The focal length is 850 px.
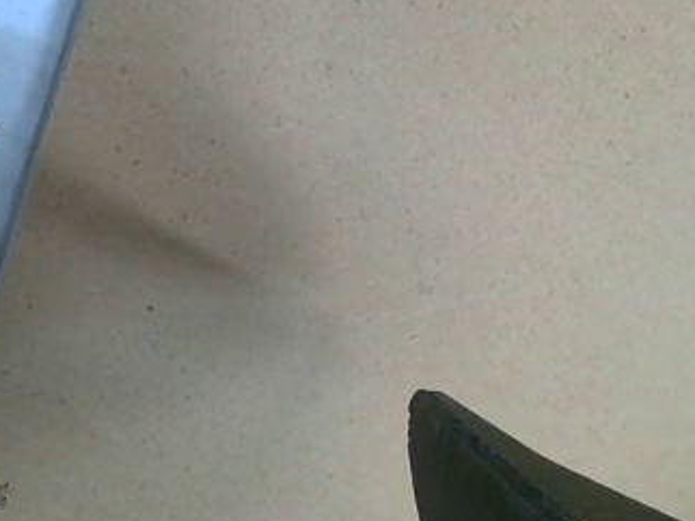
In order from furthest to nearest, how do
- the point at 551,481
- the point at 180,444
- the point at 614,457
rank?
the point at 614,457 → the point at 180,444 → the point at 551,481

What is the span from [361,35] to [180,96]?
0.04 meters

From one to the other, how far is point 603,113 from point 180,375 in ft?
0.35

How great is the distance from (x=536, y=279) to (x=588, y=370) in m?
0.04

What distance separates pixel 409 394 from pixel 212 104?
0.09m

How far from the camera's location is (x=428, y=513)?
13.8cm

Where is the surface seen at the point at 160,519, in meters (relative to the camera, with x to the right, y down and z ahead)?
(-0.040, 0.056, 0.175)

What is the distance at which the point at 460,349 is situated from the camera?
20.3cm

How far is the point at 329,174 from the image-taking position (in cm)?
16.3

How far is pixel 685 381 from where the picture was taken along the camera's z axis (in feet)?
0.86

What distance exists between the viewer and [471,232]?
189 millimetres

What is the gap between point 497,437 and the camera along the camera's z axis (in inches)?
4.81

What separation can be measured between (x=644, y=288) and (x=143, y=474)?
0.452ft

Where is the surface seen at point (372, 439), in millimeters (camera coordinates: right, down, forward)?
(5, 42, 200)

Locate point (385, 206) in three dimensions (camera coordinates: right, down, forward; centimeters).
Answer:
(0.7, -1.1, 17.3)

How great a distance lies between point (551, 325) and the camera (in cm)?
21.8

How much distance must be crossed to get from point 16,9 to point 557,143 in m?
0.12

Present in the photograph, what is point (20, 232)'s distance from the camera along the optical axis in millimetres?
136

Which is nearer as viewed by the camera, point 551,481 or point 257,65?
point 551,481

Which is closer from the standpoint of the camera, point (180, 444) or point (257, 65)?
point (257, 65)

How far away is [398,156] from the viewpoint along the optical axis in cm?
17.0

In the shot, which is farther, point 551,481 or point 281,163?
point 281,163

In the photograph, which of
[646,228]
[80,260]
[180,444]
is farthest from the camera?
[646,228]
